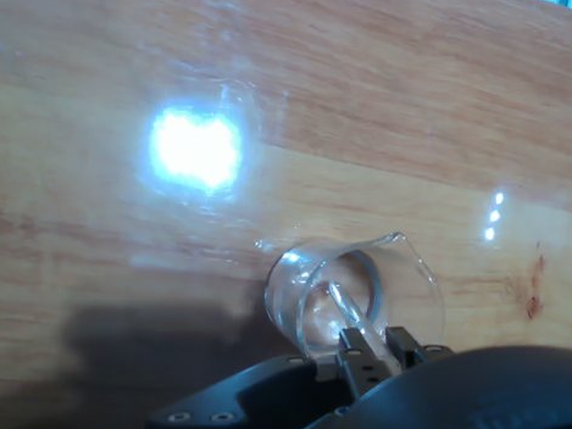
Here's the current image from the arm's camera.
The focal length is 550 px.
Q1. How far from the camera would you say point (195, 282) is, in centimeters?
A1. 39.1 centimeters

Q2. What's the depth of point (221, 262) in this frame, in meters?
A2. 0.395 meters

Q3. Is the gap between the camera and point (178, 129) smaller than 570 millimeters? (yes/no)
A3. Yes

